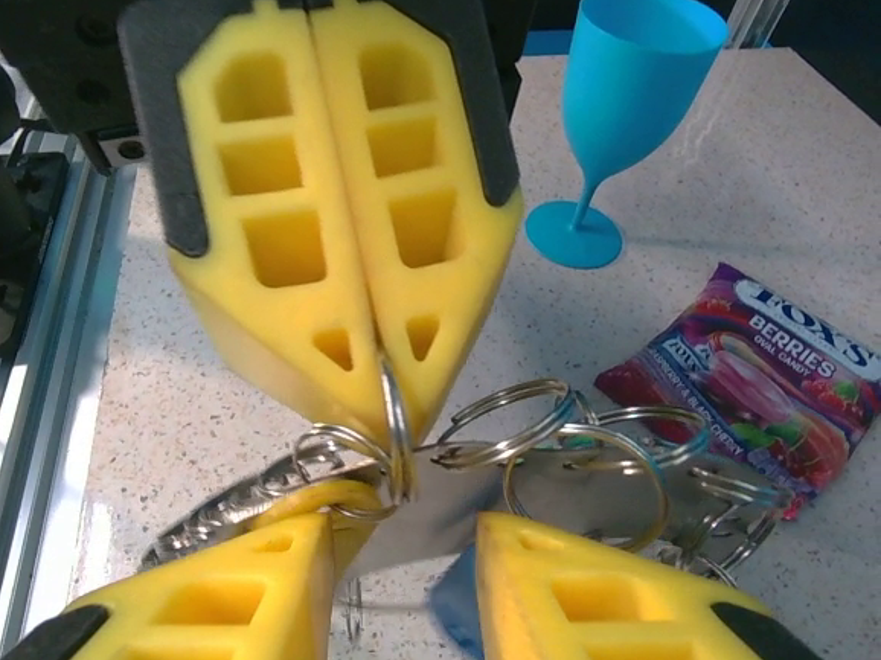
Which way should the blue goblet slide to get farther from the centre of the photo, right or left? right
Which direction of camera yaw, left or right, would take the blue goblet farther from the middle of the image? left
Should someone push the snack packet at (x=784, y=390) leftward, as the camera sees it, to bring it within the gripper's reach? yes
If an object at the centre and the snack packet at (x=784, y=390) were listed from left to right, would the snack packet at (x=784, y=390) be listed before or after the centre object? after
